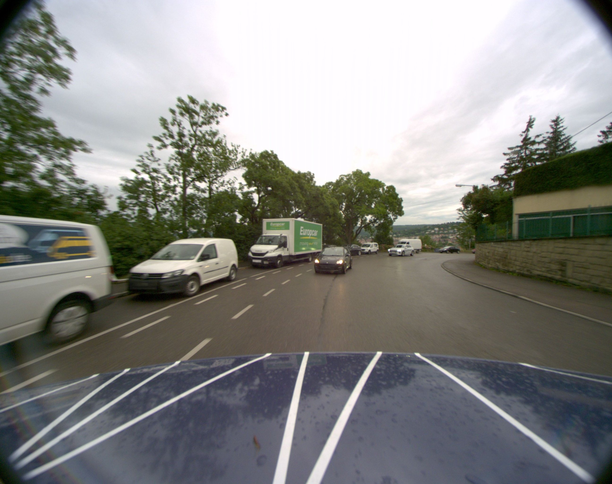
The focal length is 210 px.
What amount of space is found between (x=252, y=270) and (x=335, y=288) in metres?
6.67

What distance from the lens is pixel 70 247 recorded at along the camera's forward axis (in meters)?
3.59

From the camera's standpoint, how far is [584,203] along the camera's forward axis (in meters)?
10.00

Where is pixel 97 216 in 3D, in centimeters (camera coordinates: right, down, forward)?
(-827, -111, 849)

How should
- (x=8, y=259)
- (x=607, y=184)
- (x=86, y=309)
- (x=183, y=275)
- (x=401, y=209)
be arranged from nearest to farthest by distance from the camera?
(x=8, y=259) → (x=86, y=309) → (x=183, y=275) → (x=607, y=184) → (x=401, y=209)

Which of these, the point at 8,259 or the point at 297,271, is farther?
the point at 297,271

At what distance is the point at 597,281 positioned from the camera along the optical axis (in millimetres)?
6773

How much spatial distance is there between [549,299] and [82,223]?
16290mm

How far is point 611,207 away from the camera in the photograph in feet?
30.0

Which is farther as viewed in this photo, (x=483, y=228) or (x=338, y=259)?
(x=483, y=228)

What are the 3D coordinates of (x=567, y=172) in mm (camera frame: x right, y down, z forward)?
(12641, -3492, 10434)

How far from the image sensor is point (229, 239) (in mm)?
16887

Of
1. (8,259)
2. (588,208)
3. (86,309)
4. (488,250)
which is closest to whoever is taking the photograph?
(8,259)

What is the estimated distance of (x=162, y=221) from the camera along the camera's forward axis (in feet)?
39.0

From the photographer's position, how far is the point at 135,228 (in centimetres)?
1058

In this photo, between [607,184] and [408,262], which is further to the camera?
[408,262]

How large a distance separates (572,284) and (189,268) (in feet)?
42.5

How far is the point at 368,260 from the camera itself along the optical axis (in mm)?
24966

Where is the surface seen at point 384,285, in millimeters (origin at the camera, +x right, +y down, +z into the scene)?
(3469, 1857, 9670)

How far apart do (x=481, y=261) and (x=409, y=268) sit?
4985mm

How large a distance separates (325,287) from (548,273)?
8.91 meters

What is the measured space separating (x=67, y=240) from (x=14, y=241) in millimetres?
670

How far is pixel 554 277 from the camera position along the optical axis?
27.2 feet
